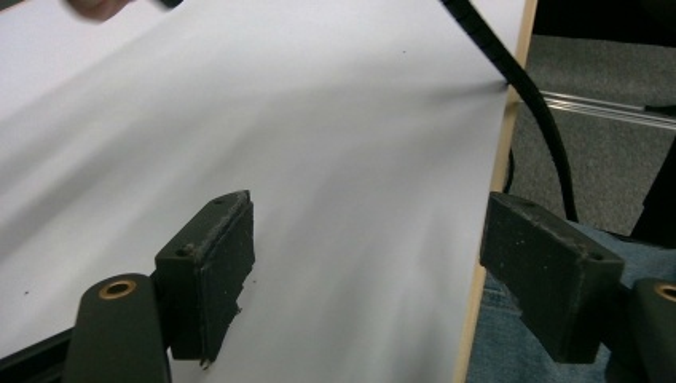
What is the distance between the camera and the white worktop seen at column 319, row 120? 20.1 centimetres
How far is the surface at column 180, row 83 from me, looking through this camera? 23.7 centimetres
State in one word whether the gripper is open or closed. Open
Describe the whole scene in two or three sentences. Two dark gripper fingers reach in over a white surface with a light wood-coloured edge. A black cable hangs over the edge on the right, with grey flooring and some blue denim visible beyond it. Part of a hand shows at the top left.
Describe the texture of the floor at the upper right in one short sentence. The floor is grey and speckled, like carpet.
